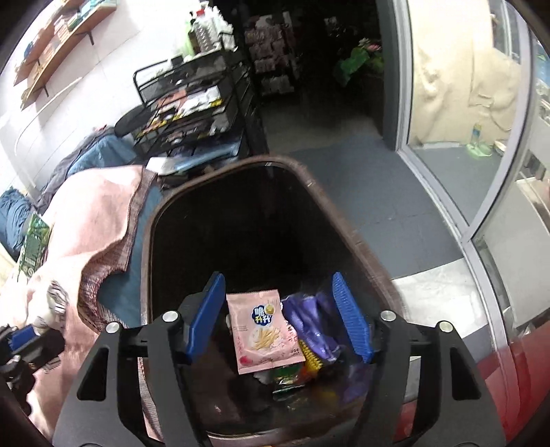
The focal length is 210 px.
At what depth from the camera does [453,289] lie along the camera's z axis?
2.046 ft

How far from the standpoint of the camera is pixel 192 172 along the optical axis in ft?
2.07

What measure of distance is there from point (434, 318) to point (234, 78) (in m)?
1.11

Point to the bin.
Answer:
(347, 220)

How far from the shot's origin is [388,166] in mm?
1194

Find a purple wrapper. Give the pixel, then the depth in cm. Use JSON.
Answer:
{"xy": [309, 323], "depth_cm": 34.9}

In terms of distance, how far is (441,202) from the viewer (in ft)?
2.91

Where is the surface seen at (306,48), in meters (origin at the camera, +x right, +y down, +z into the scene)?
(0.424, -2.667, 2.425)

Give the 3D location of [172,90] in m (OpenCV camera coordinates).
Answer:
(-0.357, -0.439, 0.538)

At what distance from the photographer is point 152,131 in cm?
51.3

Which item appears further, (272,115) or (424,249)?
(272,115)

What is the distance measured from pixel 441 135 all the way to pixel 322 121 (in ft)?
3.61

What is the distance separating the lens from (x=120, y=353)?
0.158 ft

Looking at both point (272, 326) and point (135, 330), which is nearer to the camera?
point (135, 330)

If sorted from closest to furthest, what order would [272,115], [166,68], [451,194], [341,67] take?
[166,68] < [451,194] < [341,67] < [272,115]

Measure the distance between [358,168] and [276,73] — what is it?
7.173 ft

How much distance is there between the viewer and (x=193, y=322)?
70 millimetres

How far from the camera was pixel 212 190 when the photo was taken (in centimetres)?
28.2

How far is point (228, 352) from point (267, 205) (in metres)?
0.25

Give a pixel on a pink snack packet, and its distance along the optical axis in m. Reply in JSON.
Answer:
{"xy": [263, 330], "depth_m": 0.306}
